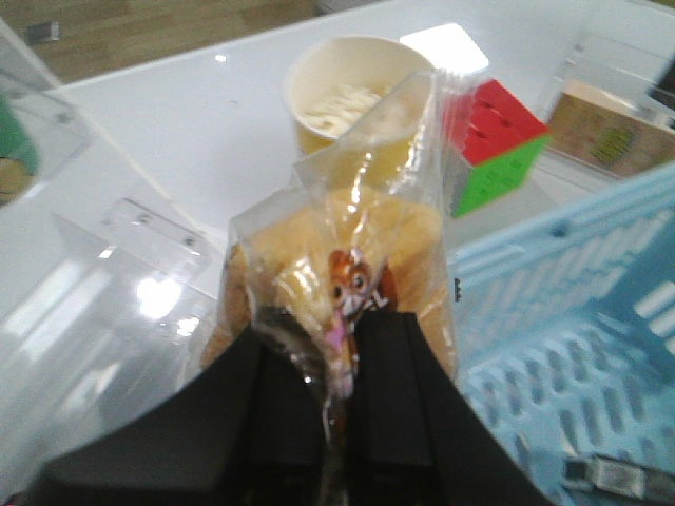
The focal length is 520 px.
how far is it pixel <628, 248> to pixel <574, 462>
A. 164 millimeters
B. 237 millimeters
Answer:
A. 164 millimeters
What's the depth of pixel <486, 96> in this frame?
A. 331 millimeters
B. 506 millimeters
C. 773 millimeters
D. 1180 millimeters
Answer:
B. 506 millimeters
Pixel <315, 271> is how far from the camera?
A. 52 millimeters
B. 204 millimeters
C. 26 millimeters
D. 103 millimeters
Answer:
D. 103 millimeters
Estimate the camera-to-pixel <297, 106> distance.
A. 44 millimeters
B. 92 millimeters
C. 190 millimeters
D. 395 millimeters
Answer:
D. 395 millimeters
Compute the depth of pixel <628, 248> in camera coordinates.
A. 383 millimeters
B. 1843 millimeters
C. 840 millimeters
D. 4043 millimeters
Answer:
A. 383 millimeters
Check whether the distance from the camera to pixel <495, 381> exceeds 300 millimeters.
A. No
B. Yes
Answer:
B. Yes
